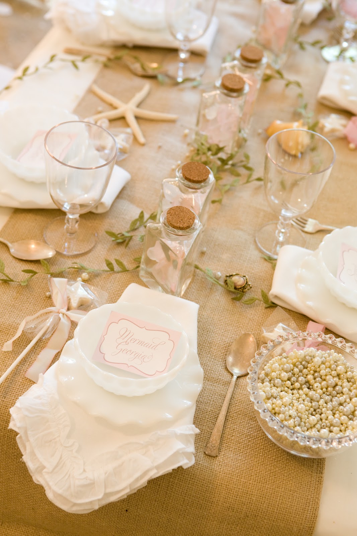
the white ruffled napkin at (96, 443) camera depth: 81 cm
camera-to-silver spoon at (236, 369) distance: 91 cm
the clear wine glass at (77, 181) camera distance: 98 cm
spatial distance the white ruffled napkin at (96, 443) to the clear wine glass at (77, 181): 34 cm
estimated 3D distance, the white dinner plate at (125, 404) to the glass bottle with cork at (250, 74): 60 cm
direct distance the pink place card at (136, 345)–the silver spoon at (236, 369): 14 cm
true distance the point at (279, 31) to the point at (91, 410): 82 cm
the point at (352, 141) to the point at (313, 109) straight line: 10 cm
